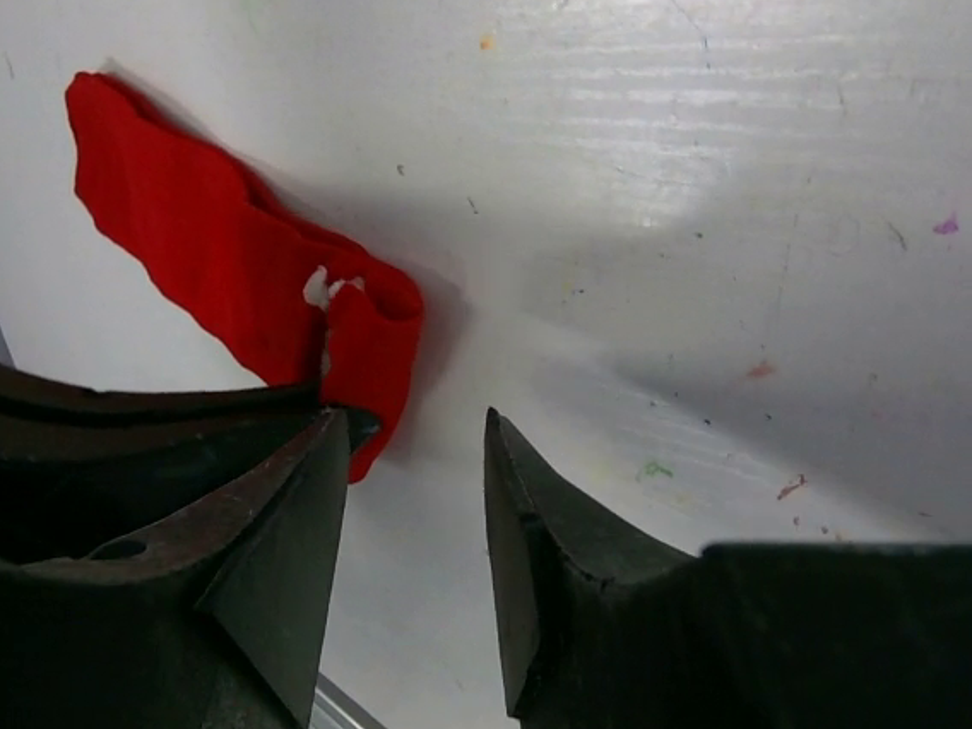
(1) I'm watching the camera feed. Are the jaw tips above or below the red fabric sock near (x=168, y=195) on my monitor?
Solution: In the picture, the jaw tips are below the red fabric sock near (x=168, y=195).
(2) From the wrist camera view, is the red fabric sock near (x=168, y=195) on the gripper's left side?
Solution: yep
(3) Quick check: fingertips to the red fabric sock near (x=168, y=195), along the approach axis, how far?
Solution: Estimated 12.8 centimetres.
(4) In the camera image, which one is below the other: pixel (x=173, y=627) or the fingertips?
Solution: Pixel (x=173, y=627) appears below the fingertips in the camera image.
